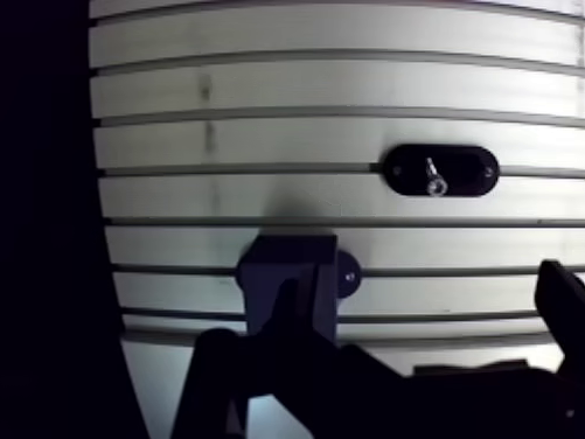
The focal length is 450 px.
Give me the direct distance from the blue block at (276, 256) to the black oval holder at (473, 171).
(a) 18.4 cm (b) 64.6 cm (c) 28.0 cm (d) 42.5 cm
(a) 18.4 cm
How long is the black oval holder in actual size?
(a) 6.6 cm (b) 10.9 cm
(b) 10.9 cm
